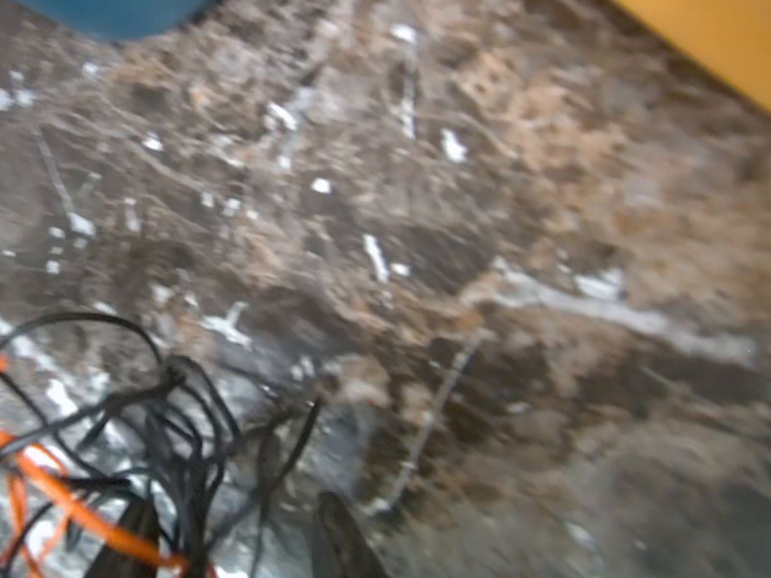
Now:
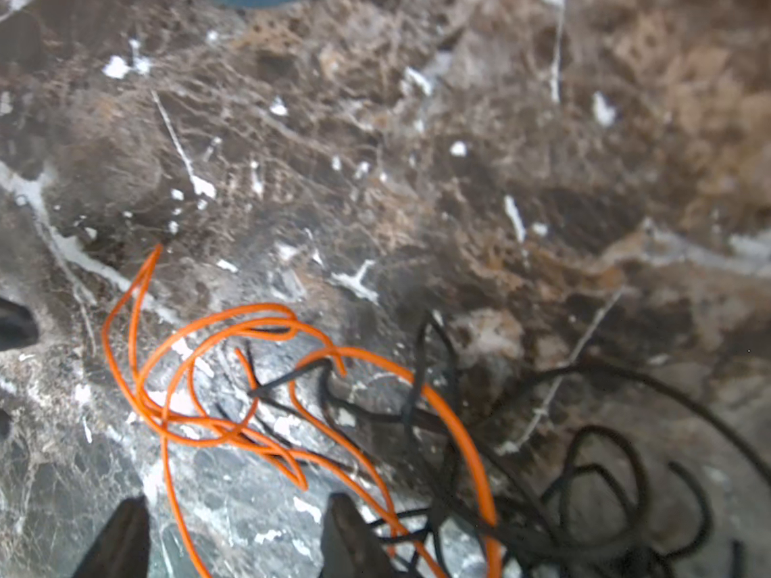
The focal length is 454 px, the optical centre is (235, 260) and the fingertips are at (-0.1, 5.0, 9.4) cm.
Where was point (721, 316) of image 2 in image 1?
[573, 361]
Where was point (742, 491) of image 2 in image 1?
[604, 550]
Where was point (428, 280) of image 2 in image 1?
[297, 323]
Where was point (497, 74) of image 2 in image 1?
[355, 109]
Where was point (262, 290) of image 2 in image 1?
[139, 334]
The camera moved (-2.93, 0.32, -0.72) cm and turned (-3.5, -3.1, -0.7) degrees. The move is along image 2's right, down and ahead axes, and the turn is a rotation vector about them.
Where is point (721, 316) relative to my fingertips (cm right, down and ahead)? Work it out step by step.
Same point in image 1: (573, 361)
Lens distortion: small
With the camera's turn undone = (573, 361) rotated by (3.5, 3.1, 0.7) degrees = (607, 340)
Disparity in x = 607 - 721 = -114 px
Pixels from centre = 607 - 235 = 372 px
Depth = (focal length × move right - pixels from centre × move ahead) / disparity = (454 × (-2.93) - 372 × (-0.72)) / (-114) = (-1330.22 - (-267.84)) / (-114) = -1062.38 / (-114) = 9.3 cm
Right of the camera = (x - centre x) × depth / focal length = (721 - 235) × 9.3 / 454 = 10.0 cm
Down from the camera = (y - centre y) × depth / focal length = (316 - 260) × 9.3 / 454 = 1.1 cm
Offset = (right, down, depth) - fingertips = (10.0, 1.1, 9.3) - (-0.1, 5.0, 9.4) = (10.1, -3.9, -0.1) cm
Between the fingers? no
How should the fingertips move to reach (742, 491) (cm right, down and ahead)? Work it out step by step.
Same point in image 1: (604, 550)
Lens distortion: small
With the camera's turn undone = (604, 550) rotated by (3.5, 3.1, 0.7) degrees = (628, 529)
Disparity in x = 628 - 742 = -114 px
Pixels from centre = 628 - 235 = 393 px
Depth = (focal length × move right - pixels from centre × move ahead) / disparity = (454 × (-2.93) - 393 × (-0.72)) / (-114) = (-1330.22 - (-282.96)) / (-114) = -1047.26 / (-114) = 9.2 cm
Right of the camera ≈ 10.3 cm
Down from the camera ≈ 4.4 cm
Offset = (right, down, depth) - fingertips = (10.3, 4.4, 9.2) - (-0.1, 5.0, 9.4) = (10.4, -0.6, -0.2) cm
Between the fingers? no
